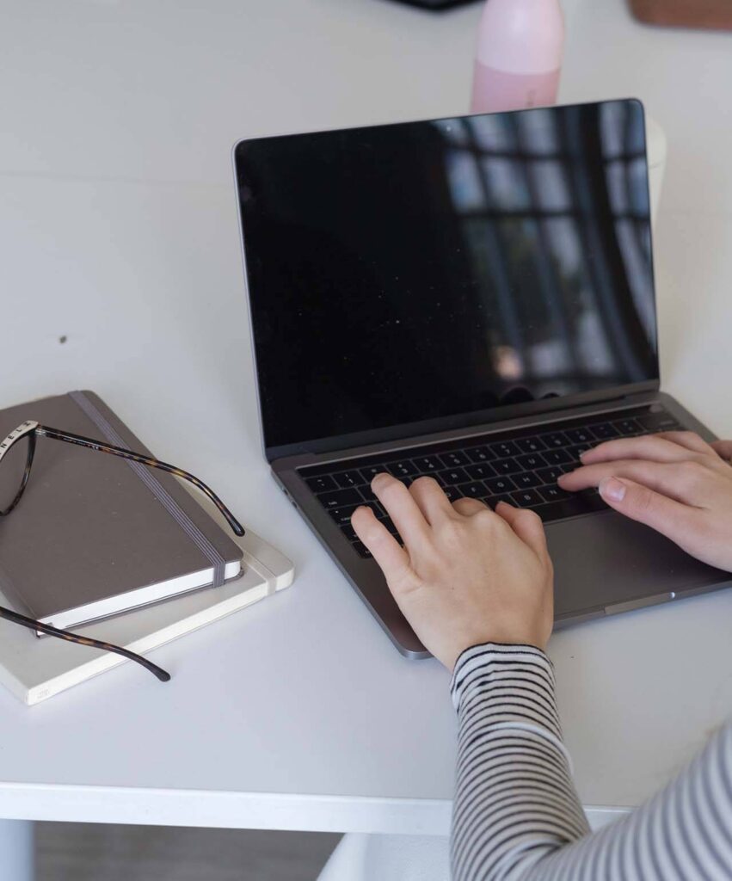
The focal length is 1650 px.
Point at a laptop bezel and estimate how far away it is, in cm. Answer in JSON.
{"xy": [453, 418], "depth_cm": 117.7}
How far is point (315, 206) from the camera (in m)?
1.106
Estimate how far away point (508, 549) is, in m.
1.037
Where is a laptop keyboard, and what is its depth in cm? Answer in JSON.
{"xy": [486, 468], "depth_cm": 113.8}
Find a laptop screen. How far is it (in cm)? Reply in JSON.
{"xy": [446, 266], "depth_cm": 115.8}
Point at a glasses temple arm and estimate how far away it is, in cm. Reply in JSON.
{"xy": [147, 463], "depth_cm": 106.1}
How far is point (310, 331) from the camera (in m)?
1.120
